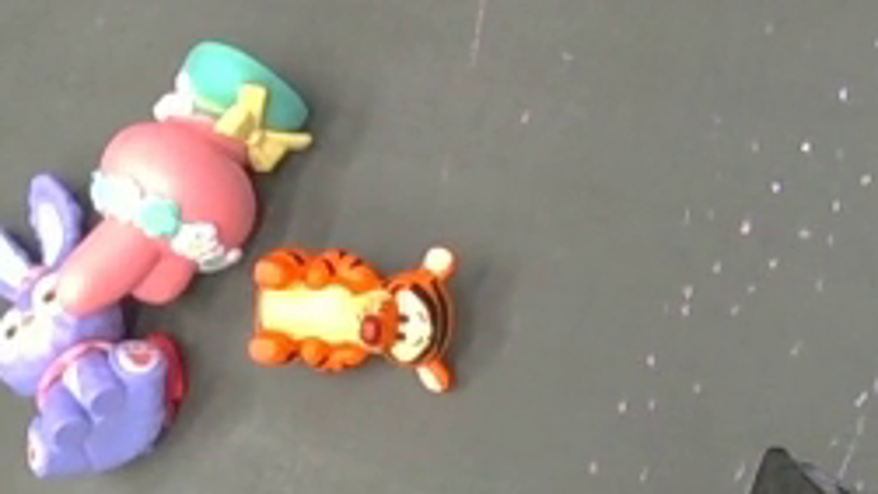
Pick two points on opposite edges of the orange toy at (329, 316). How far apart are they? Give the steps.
Real size: about 4.8 cm
Edges: (257, 315), (453, 320)
Size in the image = sqrt((453 - 257)^2 + (320 - 315)^2) = 196 px
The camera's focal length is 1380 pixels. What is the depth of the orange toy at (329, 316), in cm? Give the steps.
Depth = focal length * real size / size in the image = 1380 * 4.8 / 196 = 33.8 cm
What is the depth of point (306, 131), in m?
0.375
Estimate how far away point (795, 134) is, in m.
0.325
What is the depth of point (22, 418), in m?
0.383
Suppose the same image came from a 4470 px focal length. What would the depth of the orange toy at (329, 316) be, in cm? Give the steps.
Depth = focal length * real size / size in the image = 4470 * 4.8 / 196 = 109.5 cm
